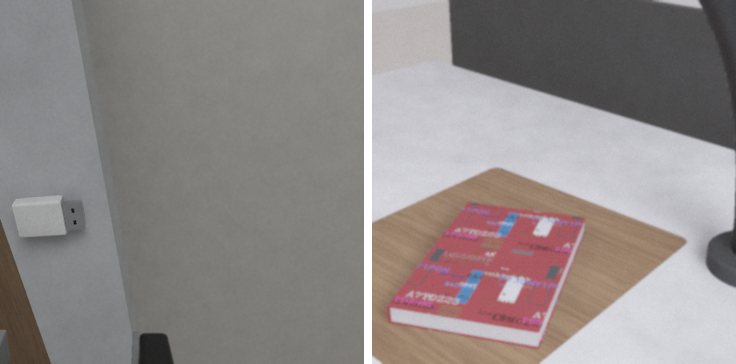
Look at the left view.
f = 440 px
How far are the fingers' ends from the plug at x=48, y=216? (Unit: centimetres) Approximately 10.2 cm
